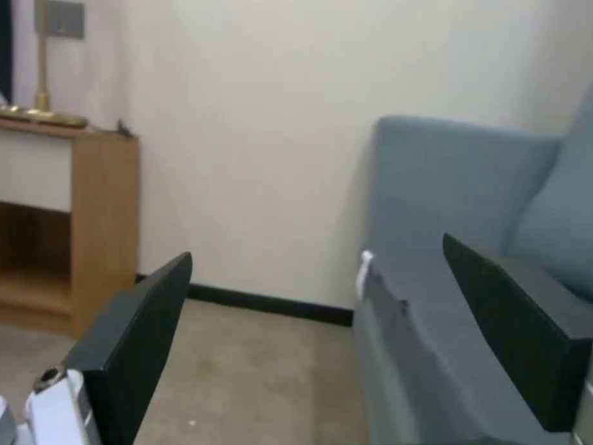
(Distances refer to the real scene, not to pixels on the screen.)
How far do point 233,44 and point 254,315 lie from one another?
72.6cm

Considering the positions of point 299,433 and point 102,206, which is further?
point 102,206

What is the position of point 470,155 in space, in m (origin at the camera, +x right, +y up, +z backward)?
(0.509, 0.147, -0.921)

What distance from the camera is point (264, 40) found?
108.0cm

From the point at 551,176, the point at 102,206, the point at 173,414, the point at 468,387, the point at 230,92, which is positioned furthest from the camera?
the point at 230,92

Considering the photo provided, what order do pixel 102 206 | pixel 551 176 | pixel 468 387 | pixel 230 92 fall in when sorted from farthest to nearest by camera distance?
pixel 230 92 → pixel 102 206 → pixel 551 176 → pixel 468 387

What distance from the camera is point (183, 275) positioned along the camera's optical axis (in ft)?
0.38

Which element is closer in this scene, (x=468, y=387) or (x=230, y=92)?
(x=468, y=387)

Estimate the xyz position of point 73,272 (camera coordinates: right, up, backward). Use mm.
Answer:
(-616, -104, -859)

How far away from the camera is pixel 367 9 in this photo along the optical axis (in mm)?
1050

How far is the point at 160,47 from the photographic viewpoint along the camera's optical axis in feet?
3.61

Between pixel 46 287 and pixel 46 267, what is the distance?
163 millimetres

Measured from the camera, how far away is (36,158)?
2.670 ft

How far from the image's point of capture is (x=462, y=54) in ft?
3.45

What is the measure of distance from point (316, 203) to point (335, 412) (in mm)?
538

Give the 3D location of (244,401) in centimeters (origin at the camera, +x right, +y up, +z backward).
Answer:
(-12.8, -33.0, -77.6)

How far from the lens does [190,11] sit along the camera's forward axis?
1.08m

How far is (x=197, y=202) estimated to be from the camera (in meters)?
1.16

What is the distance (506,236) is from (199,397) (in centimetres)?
90.1

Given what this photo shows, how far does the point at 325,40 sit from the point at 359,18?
122 mm

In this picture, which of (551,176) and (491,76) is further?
(491,76)

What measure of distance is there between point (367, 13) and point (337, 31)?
108mm

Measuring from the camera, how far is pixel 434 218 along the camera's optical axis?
3.077ft
